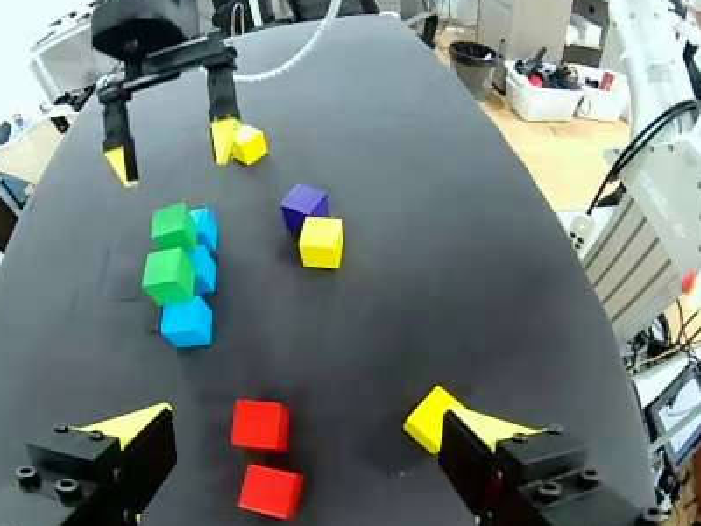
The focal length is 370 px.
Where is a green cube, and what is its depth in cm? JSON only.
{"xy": [170, 272], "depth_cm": 25.5}
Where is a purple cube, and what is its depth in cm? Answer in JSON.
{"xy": [307, 202], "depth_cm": 31.2}
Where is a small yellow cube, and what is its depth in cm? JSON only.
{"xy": [321, 234], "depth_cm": 29.2}
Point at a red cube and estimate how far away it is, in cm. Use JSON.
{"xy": [272, 491], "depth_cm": 19.2}
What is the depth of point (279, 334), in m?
0.28
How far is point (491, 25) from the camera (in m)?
1.49
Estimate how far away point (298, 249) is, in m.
0.33
